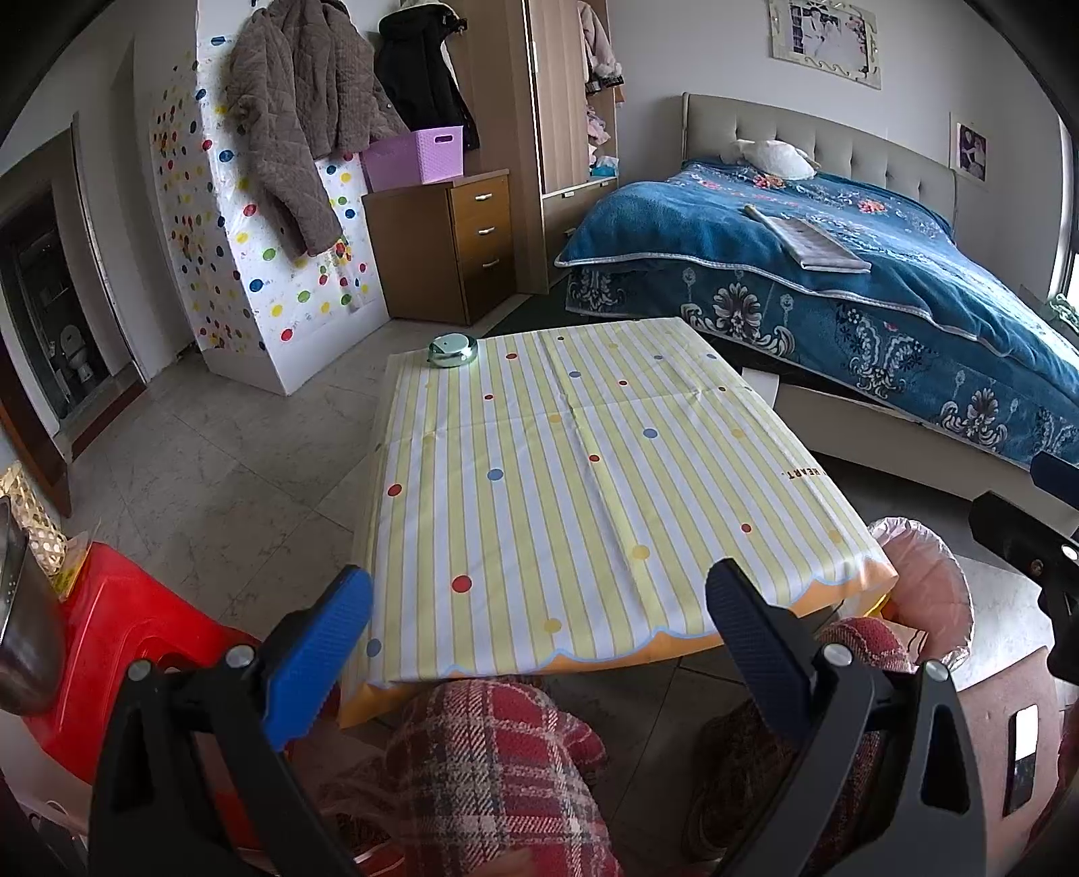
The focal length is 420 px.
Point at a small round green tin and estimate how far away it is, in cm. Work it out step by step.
Location: (452, 351)
Endpoints: (427, 350), (475, 350)
Size in pixels = 475 - 427 = 48 px
Actual size ≈ 6.3 cm
Depth = focal length * actual size / size in pixels = 420 * 6.3 / 48 = 55.1 cm
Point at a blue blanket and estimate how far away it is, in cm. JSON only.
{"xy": [826, 286], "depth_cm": 51.5}
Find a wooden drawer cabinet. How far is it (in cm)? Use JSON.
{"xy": [445, 243], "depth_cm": 132.7}
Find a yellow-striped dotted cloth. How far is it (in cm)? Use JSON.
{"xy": [593, 472], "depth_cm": 37.0}
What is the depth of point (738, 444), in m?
0.385
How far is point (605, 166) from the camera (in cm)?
205.4
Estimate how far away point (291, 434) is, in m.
1.157
